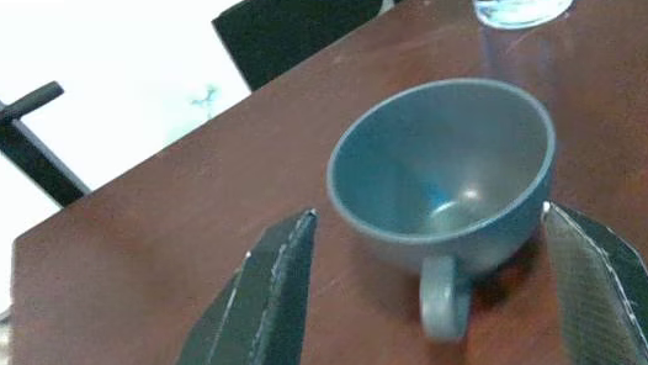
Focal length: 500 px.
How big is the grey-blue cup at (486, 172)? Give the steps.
Actual size ≈ 8.9 cm
Edges: (375, 253), (552, 125)
Apparent size = √((552 − 375)² + (253 − 125)²) = 218 px
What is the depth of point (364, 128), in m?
0.247
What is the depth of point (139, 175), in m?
0.410
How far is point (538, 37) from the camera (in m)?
0.374
